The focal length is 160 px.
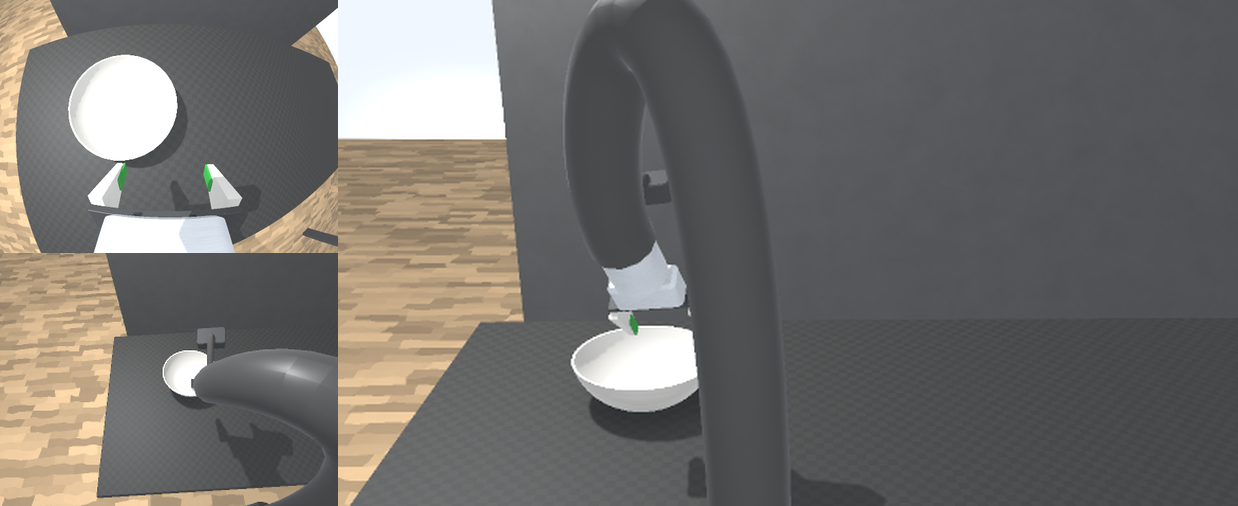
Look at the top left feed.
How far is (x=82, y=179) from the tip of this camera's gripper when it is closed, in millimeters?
205

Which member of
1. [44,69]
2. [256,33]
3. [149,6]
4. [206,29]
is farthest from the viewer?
[256,33]

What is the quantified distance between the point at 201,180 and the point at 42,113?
369mm

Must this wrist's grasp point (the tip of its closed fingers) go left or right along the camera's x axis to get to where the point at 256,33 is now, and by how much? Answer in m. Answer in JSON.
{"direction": "right", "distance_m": 0.556}

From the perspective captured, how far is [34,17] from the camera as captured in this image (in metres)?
0.939

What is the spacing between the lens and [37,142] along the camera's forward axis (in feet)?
0.814

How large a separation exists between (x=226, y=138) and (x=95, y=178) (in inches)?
10.92

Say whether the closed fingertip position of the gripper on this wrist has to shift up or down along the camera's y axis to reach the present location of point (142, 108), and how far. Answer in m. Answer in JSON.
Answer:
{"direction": "up", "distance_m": 0.076}

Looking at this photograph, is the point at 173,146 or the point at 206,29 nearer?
the point at 173,146

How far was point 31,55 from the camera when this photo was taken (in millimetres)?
276

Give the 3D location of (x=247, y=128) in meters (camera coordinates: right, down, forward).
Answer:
(0.182, 0.005, 0.330)

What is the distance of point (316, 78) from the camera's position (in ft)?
1.492

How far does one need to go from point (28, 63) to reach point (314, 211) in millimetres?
2533

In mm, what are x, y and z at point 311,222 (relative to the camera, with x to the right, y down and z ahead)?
(1701, 1143, 1016)

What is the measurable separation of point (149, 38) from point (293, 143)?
19.57 inches

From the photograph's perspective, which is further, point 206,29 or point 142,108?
point 206,29

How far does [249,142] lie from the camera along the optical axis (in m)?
0.325

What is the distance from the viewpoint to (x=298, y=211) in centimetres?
100.5

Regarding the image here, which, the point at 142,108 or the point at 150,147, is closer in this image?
the point at 150,147

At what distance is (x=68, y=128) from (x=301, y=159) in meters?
0.625

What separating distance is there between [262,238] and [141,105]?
4.730ft

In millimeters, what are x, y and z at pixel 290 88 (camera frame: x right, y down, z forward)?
(399, -125, 391)

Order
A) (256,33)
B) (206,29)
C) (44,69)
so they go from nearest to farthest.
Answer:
(44,69) < (206,29) < (256,33)

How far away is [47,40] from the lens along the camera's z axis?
922 mm

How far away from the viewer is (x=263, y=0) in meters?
0.477

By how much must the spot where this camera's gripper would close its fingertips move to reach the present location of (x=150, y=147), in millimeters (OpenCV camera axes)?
(-25, -8, 92)

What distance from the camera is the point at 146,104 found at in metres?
0.296
